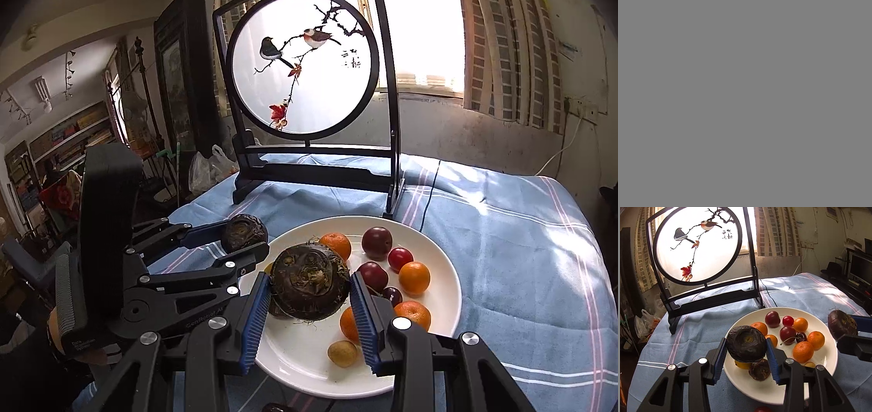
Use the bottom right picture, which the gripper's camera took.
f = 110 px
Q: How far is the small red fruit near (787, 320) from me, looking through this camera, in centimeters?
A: 26.0 cm
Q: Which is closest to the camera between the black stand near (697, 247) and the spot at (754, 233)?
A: the black stand near (697, 247)
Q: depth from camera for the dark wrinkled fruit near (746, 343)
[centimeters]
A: 10.5 cm
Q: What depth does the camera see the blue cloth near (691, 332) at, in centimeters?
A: 29.8 cm
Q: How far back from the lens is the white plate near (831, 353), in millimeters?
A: 158 mm
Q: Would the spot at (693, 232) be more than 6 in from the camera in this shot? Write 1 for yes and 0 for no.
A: 1
